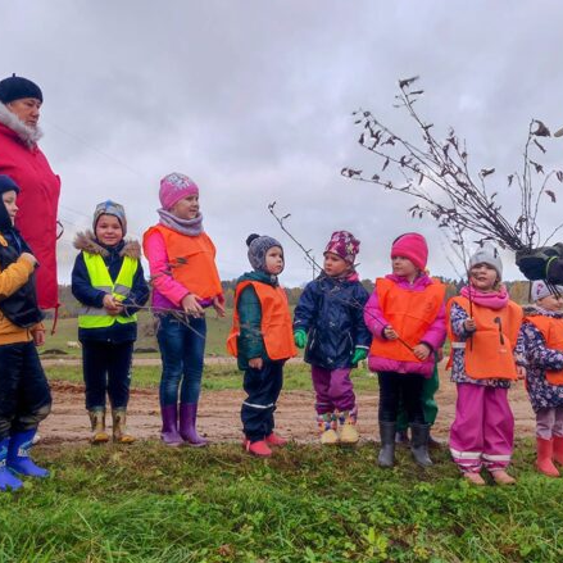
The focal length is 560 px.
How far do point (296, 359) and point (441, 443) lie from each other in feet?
43.2

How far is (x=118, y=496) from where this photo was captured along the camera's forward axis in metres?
3.50

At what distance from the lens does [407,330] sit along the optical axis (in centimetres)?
485

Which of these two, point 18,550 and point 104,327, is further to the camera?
point 104,327

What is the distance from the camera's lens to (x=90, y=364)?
478 cm

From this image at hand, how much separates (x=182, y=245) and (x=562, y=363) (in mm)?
3510

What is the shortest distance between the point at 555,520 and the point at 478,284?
189 cm

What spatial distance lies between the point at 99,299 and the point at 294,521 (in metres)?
2.46

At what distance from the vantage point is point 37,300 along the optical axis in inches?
165

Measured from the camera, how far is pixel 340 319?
5146 millimetres

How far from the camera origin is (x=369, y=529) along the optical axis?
304 centimetres

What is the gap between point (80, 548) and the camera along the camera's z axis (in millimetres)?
2657

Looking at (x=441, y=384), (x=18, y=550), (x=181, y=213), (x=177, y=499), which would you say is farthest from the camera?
(x=441, y=384)

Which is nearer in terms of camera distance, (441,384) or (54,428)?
(54,428)

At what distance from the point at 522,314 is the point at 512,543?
7.50 ft

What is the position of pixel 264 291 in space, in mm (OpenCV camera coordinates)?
(-154, 93, 5105)

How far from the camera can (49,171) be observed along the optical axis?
458cm

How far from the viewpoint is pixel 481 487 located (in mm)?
4025

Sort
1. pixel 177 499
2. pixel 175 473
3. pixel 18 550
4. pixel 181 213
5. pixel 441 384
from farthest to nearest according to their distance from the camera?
pixel 441 384
pixel 181 213
pixel 175 473
pixel 177 499
pixel 18 550

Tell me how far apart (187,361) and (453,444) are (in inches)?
92.9

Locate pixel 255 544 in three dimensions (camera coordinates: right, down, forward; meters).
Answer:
(-0.13, 1.37, 2.94)

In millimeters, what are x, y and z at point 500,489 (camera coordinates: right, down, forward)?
(1529, 1451, 3991)

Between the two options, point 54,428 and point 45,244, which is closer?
point 45,244
